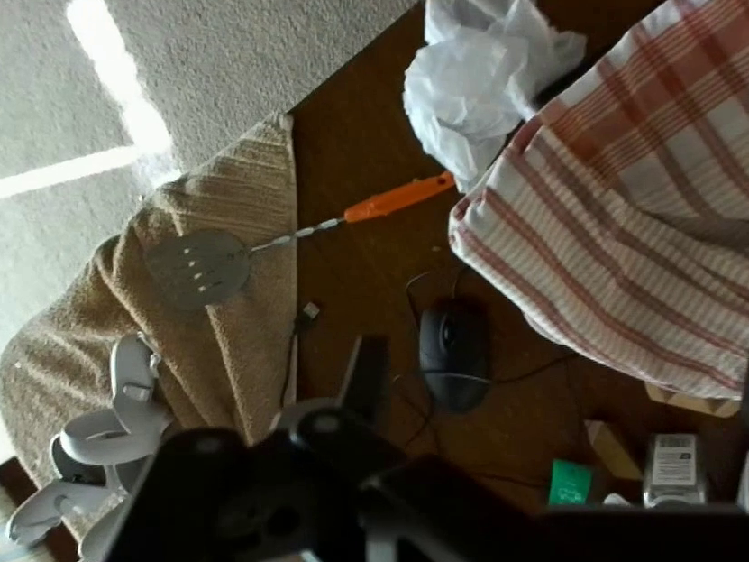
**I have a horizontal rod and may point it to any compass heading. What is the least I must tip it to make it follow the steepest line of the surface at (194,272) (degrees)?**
Around 14 degrees

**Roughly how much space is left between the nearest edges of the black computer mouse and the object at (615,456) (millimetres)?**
Around 88 millimeters

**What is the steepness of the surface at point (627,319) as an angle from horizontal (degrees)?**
Around 31 degrees

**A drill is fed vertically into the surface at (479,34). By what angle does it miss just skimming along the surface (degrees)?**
Around 61 degrees

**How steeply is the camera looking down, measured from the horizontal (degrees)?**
Around 58 degrees

